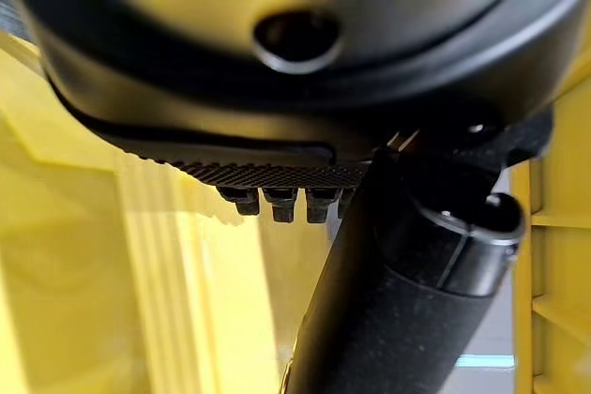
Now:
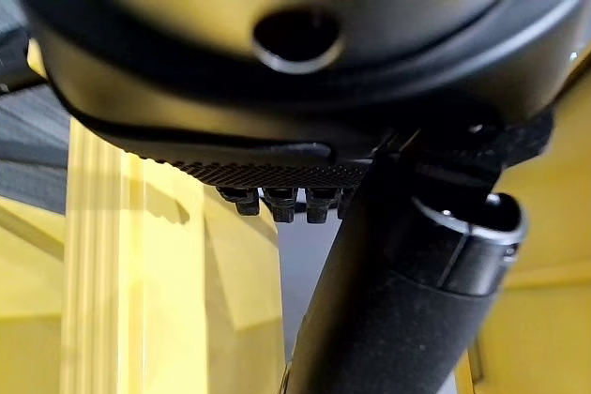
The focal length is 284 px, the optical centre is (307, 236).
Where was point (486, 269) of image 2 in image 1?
on the gripper
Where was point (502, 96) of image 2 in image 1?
on the gripper
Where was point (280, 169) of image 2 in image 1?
on the gripper
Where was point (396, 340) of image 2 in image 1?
on the gripper
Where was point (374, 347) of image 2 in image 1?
on the gripper
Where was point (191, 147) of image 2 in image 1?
on the gripper
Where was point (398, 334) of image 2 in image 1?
on the gripper
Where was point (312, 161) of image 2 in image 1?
on the gripper
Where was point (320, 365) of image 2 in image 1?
on the gripper
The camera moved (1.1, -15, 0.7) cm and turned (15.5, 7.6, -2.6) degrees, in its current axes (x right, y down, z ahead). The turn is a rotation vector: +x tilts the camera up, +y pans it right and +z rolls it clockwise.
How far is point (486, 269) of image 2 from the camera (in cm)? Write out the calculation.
In image 1: it moves with the camera, so can't triangulate
Depth ≈ 6.1 cm
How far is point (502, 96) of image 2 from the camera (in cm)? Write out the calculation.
In image 1: it moves with the camera, so can't triangulate
Depth ≈ 4.8 cm
